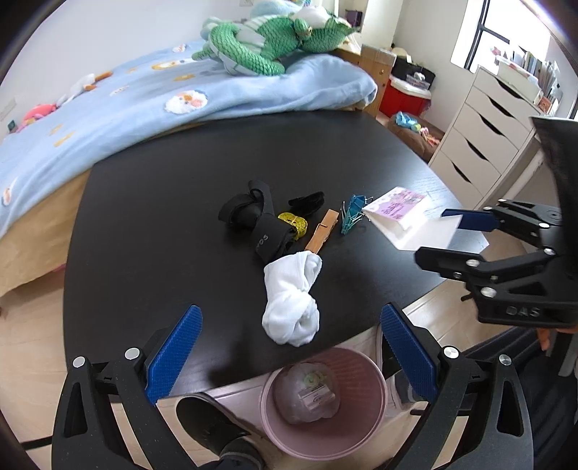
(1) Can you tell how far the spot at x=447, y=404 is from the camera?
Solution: 4.0 centimetres.
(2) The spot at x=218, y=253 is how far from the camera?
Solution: 20.6 centimetres.
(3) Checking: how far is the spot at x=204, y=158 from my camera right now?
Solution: 28.3 centimetres.
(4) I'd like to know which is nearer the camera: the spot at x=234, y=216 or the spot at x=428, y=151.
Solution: The spot at x=234, y=216.
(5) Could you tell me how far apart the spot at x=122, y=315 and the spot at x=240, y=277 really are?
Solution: 12.7 centimetres.
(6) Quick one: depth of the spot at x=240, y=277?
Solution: 19.5 centimetres.
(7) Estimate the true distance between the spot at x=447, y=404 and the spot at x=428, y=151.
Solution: 132.2 centimetres.
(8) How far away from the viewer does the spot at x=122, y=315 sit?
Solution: 15.8 centimetres.
